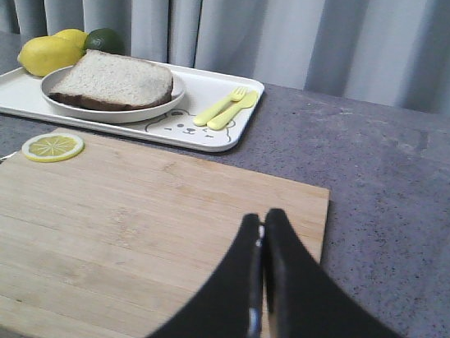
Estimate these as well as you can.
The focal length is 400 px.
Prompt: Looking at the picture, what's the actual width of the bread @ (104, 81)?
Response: 13.8 centimetres.

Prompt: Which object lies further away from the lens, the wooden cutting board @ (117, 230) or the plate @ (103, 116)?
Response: The plate.

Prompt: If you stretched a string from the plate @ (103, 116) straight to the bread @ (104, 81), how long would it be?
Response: 5.9 centimetres.

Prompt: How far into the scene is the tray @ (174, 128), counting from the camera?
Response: 54.3 centimetres.

